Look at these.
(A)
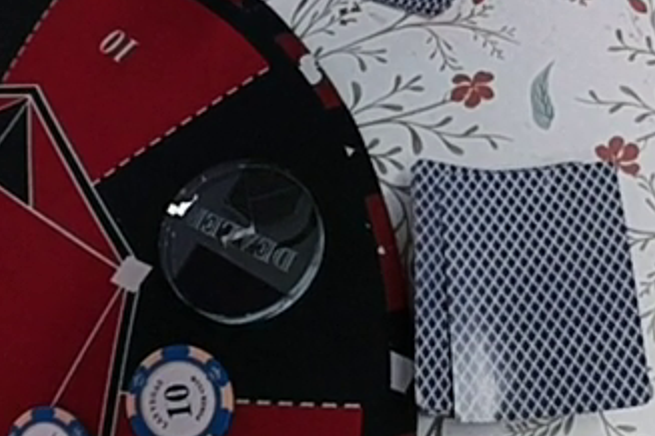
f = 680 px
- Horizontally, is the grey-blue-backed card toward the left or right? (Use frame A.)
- Right
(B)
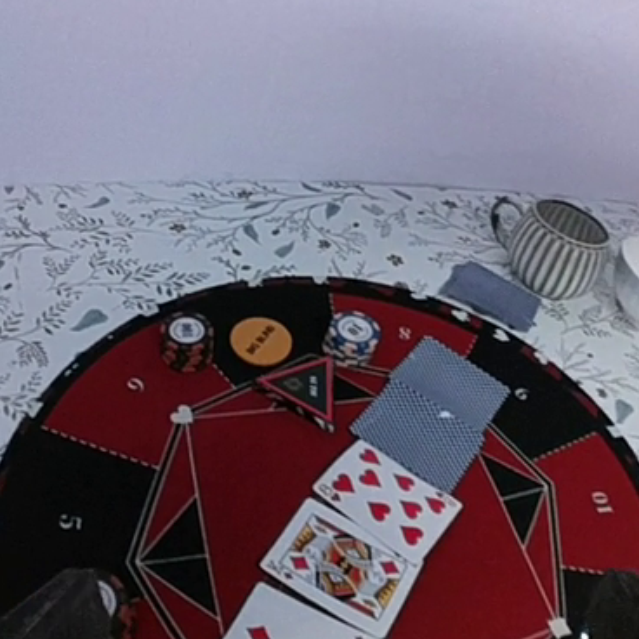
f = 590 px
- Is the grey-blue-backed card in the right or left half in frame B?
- Right
